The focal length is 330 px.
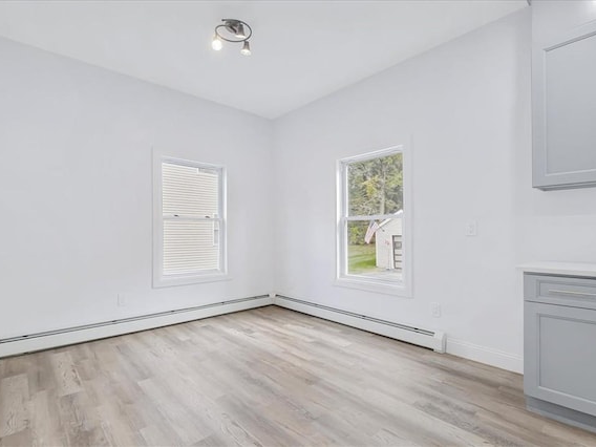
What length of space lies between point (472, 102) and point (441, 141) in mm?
396

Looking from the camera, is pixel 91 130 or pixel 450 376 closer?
pixel 450 376

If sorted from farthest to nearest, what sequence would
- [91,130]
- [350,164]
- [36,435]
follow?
[350,164], [91,130], [36,435]

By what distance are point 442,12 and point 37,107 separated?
371 cm

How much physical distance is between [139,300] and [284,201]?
91.1 inches

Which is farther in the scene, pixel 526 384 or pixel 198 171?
pixel 198 171

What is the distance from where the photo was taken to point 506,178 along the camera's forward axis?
271 cm

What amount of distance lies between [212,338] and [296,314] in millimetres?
1344

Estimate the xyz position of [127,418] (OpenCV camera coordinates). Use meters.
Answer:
(-1.03, 1.18, 1.96)

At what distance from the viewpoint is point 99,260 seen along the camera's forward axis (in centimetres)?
340

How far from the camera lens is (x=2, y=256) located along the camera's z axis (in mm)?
2849

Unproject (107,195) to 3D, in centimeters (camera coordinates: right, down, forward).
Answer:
(-204, -30, 347)

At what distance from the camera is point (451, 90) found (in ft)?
10.00

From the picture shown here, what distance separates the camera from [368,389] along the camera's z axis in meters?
2.34

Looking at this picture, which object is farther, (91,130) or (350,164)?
(350,164)

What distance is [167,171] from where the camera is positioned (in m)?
4.03

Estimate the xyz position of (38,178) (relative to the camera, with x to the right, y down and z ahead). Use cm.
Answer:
(-247, -42, 305)

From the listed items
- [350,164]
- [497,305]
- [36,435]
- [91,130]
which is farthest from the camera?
[350,164]

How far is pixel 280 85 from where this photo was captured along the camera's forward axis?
12.9 feet

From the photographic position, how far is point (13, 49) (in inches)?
116

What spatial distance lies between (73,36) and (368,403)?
3.85 meters

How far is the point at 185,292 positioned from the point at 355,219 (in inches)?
89.6

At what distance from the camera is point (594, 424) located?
1893mm
